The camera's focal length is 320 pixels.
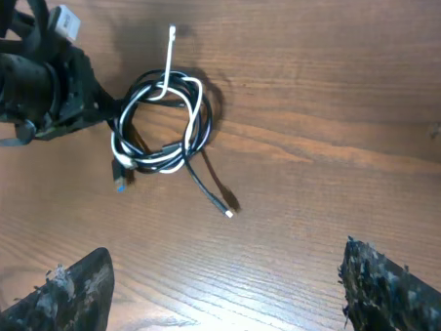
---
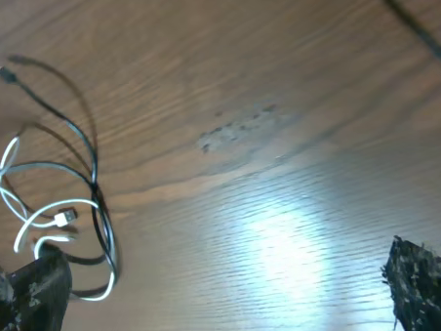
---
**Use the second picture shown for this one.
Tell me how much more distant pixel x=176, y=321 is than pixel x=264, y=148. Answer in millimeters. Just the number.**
98

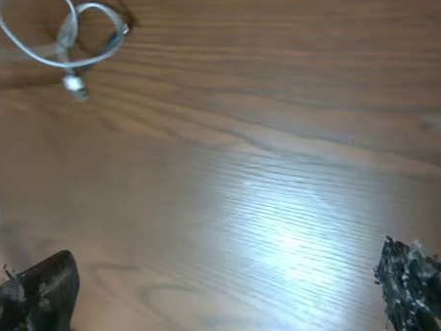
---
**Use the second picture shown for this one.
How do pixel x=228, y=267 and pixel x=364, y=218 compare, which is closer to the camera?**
pixel x=364, y=218

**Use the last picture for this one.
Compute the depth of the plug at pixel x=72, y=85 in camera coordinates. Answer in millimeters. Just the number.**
360

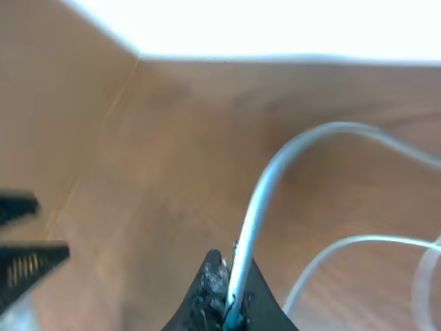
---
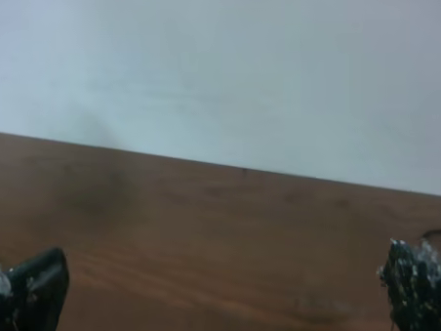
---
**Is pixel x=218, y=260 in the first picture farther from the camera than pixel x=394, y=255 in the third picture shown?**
Yes

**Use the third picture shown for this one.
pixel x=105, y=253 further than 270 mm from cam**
Yes

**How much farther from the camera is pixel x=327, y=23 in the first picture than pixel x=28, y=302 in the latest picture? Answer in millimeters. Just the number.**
271

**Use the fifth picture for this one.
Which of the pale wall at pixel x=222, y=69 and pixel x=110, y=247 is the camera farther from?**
pale wall at pixel x=222, y=69

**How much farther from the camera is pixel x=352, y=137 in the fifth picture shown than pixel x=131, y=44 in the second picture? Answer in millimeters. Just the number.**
313

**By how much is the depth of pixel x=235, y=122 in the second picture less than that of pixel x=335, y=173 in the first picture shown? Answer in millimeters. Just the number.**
41

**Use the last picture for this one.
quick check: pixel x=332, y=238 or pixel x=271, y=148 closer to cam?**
pixel x=332, y=238

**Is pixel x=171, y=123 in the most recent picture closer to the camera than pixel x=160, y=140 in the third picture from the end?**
No

